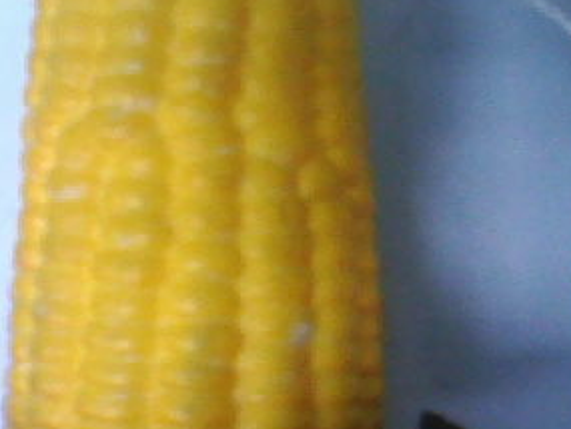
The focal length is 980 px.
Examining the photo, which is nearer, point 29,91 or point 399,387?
point 29,91

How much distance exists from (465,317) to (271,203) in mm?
47

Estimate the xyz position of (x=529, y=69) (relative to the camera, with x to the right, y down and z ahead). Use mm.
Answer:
(33, -20, 141)

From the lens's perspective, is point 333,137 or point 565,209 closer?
point 333,137

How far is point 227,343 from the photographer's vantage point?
0.345 feet

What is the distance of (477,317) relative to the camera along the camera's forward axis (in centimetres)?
14.2

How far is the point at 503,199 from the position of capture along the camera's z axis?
14.2 centimetres

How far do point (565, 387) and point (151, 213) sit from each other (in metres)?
0.07

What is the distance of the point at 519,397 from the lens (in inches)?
5.54

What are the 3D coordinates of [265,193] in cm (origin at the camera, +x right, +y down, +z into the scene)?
(-0.2, -0.2, 10.7)

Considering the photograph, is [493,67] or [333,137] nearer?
[333,137]

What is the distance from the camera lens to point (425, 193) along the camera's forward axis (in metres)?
0.14

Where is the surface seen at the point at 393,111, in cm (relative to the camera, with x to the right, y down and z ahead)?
(1.5, -1.5, 14.5)

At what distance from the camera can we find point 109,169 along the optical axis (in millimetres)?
110

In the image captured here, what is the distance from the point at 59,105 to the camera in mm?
112

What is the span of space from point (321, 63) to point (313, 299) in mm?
26

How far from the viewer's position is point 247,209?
10.7cm

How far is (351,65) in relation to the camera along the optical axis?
0.12 m

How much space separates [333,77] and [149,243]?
0.03 metres
